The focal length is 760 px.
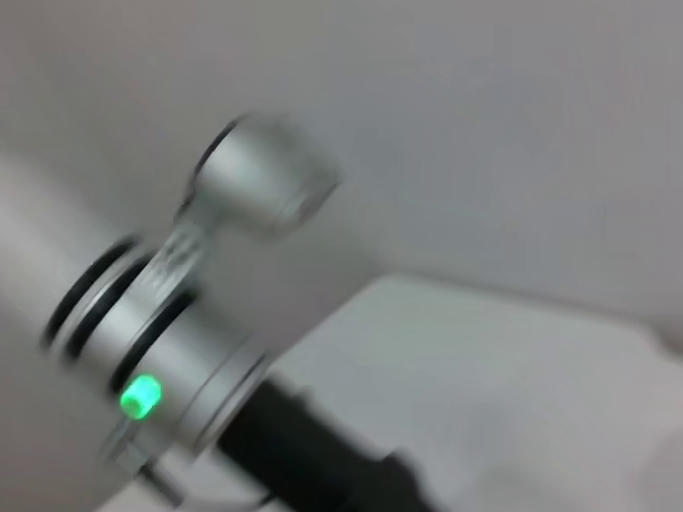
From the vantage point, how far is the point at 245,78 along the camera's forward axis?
2.873 ft

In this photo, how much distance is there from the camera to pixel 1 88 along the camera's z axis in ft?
3.950

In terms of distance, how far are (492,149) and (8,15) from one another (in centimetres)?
87.0

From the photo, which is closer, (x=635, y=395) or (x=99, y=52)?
(x=635, y=395)

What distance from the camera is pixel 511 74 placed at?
1.848ft

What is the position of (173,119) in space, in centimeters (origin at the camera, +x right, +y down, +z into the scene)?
(-24.3, -19.7, 110.1)

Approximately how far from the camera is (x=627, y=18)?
46.1cm

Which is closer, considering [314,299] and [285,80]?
[285,80]

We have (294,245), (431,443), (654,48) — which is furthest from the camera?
(294,245)

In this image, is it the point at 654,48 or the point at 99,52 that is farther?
the point at 99,52

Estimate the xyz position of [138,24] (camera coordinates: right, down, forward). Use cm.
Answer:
(-26.2, -30.0, 98.8)

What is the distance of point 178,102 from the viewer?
1.051 meters

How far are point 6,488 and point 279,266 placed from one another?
1.965 feet

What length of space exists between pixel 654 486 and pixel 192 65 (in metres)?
0.717

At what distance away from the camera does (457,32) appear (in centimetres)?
57.9

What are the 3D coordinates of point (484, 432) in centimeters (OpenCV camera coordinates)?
(11.4, 14.1, 61.2)

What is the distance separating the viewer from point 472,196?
27.82 inches

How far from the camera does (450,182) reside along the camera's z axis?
2.353 ft

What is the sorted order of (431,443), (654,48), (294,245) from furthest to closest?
1. (294,245)
2. (431,443)
3. (654,48)

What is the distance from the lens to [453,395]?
26.31 inches

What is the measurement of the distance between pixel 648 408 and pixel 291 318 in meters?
0.745

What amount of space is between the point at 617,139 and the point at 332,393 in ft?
1.255

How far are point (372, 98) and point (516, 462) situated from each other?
1.160 ft
